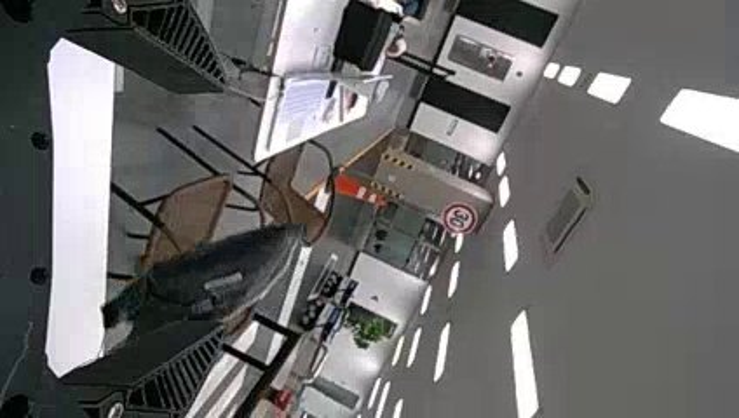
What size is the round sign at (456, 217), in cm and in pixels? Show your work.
Real size ≈ 45.0 cm
Edges: (443, 217), (476, 217)
Size in the image = 476 − 443 = 33 px
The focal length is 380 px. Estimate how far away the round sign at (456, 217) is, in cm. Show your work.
Distance from the camera = focal length × real size / size in the image = 380 × 45.0 / 33 = 518.2 cm
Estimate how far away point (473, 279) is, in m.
6.550
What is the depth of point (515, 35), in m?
8.311
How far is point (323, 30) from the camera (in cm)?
120.6
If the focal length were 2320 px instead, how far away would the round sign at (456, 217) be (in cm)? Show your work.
Distance from the camera = focal length × real size / size in the image = 2320 × 45.0 / 33 = 3163.6 cm
